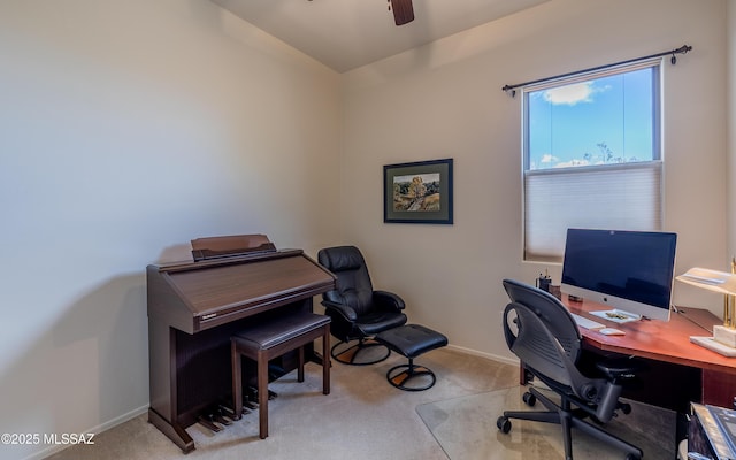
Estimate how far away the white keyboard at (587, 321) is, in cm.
188.4
